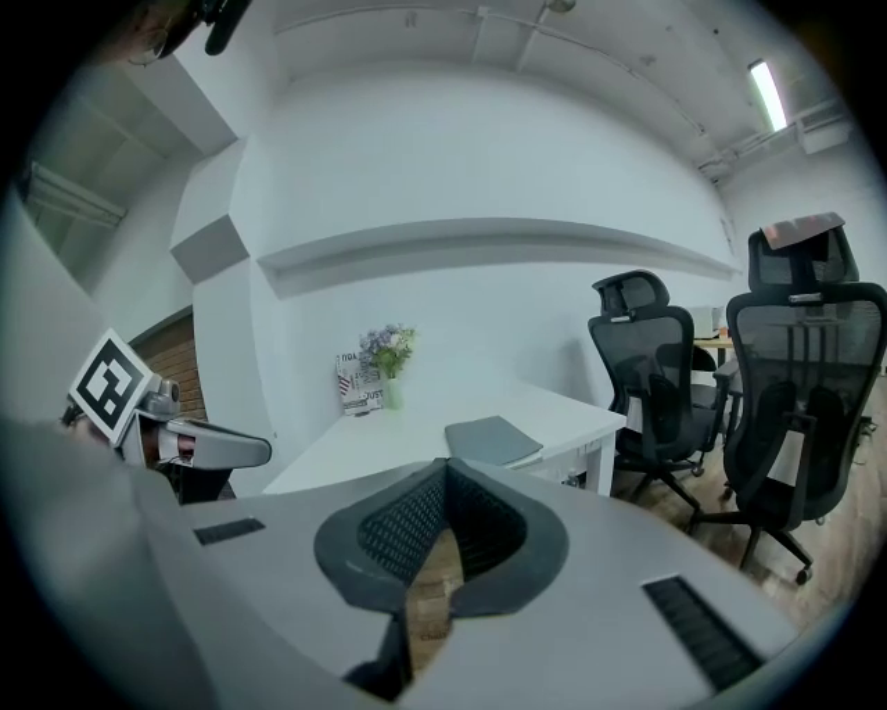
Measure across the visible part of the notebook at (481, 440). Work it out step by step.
Actual size ≈ 19.3 cm
Edges: (446, 440), (537, 440)
Size in the image = 537 - 446 = 91 px
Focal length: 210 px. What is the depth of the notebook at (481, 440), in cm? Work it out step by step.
Distance = focal length × actual size / size in the image = 210 × 19.3 / 91 = 44.5 cm
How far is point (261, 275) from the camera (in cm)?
69.9
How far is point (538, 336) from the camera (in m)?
0.988
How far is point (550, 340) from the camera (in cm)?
99.9
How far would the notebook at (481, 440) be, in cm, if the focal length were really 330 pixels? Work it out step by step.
Distance = focal length × actual size / size in the image = 330 × 19.3 / 91 = 70.0 cm
